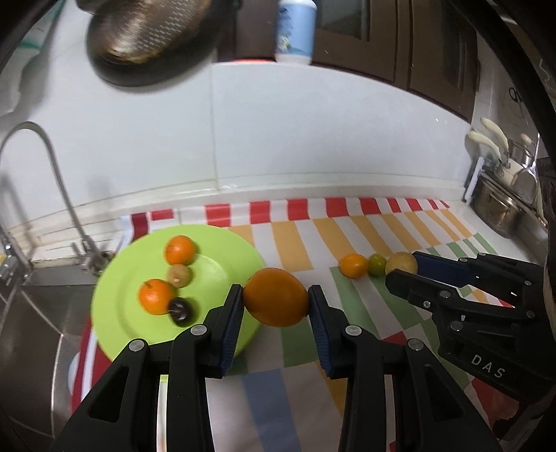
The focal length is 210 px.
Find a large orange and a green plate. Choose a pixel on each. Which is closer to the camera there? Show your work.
Large orange: pixel (276, 297), depth ≈ 10.6 cm
Green plate: pixel (115, 312), depth ≈ 18.3 cm
Depths: 10.6 < 18.3
Closer to the camera: large orange
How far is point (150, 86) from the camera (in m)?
0.208
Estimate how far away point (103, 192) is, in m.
0.282
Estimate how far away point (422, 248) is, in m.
0.308
